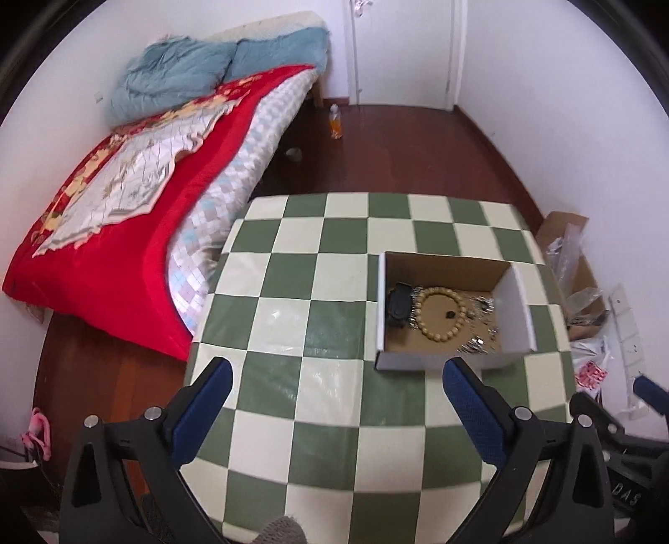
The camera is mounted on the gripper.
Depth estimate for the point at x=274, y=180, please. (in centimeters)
126.5

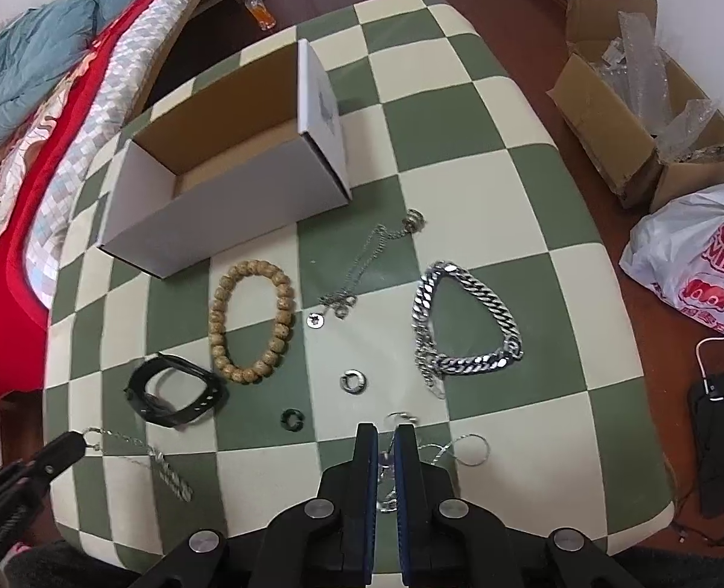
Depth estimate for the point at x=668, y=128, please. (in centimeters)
50.1

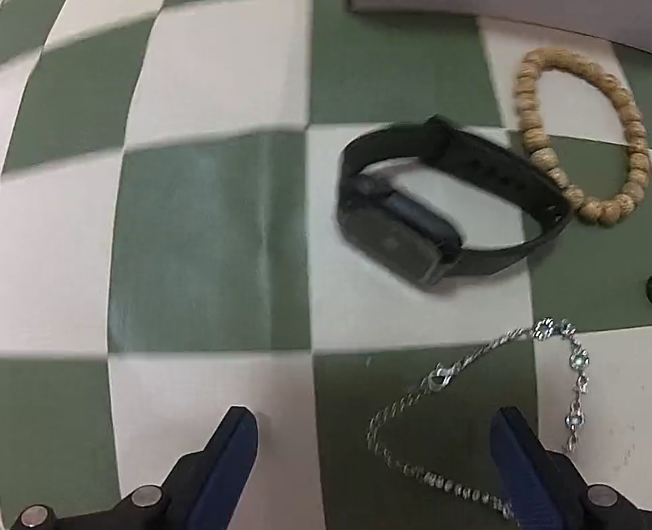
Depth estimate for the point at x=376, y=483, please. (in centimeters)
9.7

